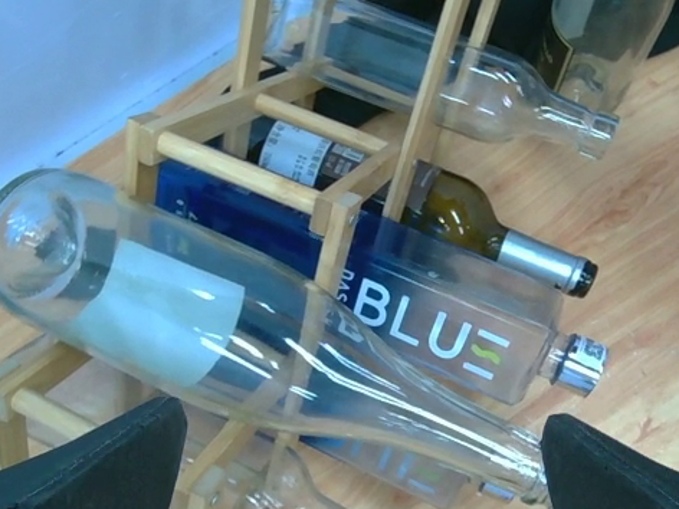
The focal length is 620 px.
Please say if the wine bottle near (609, 20) is on the left or right of the tool. right
How far apart are the fingertips and the rack near (19, 383)? 22.8 cm
